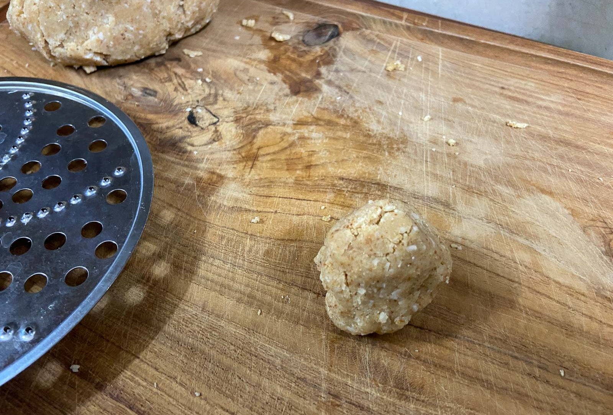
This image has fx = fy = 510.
the spot at pixel (234, 219) behind the spot at pixel (304, 345) (depth): 0.031 metres
range to the spot at pixel (192, 196): 0.213 metres
depth reading for the dough ball near (381, 267): 0.157 metres
depth to the spot at pixel (33, 259): 0.178 metres
estimated 3D distance, the dough ball near (381, 267) to the spot at pixel (304, 345): 0.041 metres
